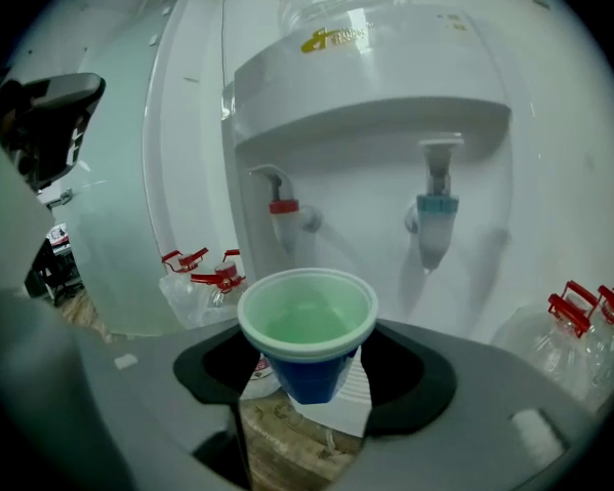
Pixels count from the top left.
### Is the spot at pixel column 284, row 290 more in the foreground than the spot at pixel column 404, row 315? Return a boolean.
True

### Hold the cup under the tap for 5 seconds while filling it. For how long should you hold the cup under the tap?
You should hold the cup under the tap for 5 seconds.

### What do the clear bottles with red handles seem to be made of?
Clear plastic

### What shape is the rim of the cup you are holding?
The rim of the cup is round.

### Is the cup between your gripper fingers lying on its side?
No, it's upright.

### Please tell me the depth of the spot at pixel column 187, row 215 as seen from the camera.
In this image, the depth of the spot at pixel column 187, row 215 is roughly 24.8 inches.

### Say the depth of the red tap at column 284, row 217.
As far as I can tell, the red tap at column 284, row 217 is 5.7 inches from the camera.

